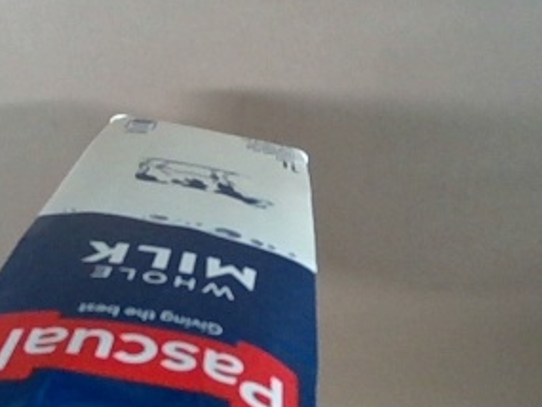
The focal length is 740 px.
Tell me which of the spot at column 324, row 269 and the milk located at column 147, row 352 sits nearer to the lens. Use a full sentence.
Depth-wise, of the spot at column 324, row 269 and the milk located at column 147, row 352, the nearer is the milk located at column 147, row 352.
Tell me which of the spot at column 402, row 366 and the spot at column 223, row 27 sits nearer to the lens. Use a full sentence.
Depth-wise, of the spot at column 402, row 366 and the spot at column 223, row 27, the nearer is the spot at column 223, row 27.
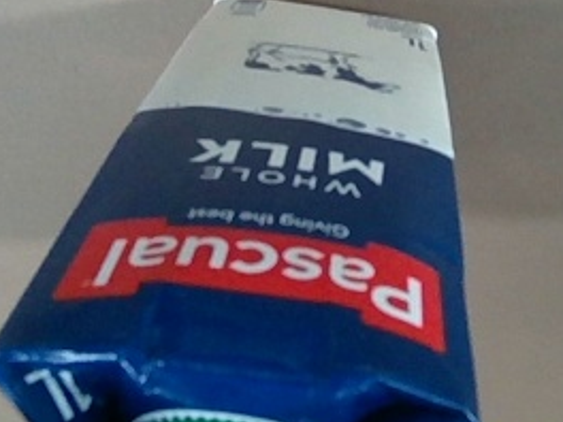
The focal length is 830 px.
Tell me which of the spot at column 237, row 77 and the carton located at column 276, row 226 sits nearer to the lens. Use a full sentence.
Depth-wise, of the spot at column 237, row 77 and the carton located at column 276, row 226, the nearer is the carton located at column 276, row 226.
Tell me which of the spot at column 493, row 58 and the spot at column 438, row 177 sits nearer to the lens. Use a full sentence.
Depth-wise, of the spot at column 493, row 58 and the spot at column 438, row 177, the nearer is the spot at column 438, row 177.
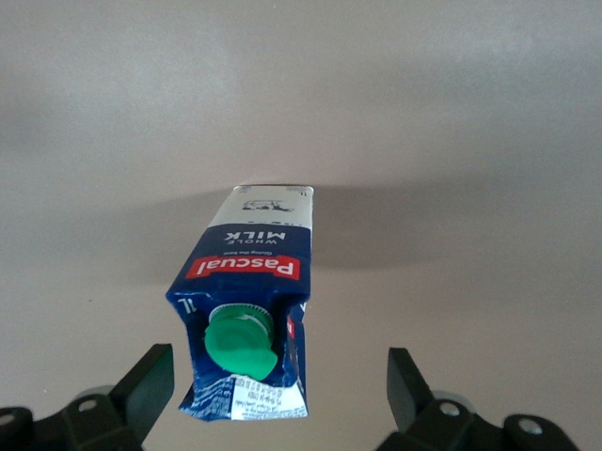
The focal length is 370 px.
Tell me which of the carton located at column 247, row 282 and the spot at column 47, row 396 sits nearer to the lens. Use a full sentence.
Depth-wise, of the carton located at column 247, row 282 and the spot at column 47, row 396, the nearer is the carton located at column 247, row 282.
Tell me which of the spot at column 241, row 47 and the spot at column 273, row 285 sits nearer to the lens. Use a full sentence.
Depth-wise, of the spot at column 241, row 47 and the spot at column 273, row 285, the nearer is the spot at column 273, row 285.
